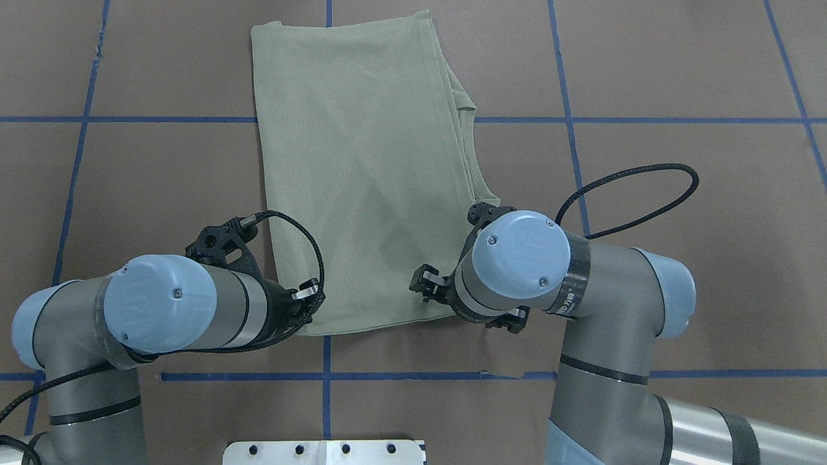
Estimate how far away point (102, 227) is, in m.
0.826
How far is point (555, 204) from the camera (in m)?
0.854
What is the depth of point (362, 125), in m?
0.891
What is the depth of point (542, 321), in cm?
78.8
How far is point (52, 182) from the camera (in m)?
0.854
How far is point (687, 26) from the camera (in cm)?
97.7
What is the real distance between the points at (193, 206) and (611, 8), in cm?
81.4
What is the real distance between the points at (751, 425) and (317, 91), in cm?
69.2
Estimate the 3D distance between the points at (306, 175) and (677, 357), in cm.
60.0
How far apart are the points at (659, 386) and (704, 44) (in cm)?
60.3
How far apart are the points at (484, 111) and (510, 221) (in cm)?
45.8
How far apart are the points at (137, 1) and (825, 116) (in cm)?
119.8
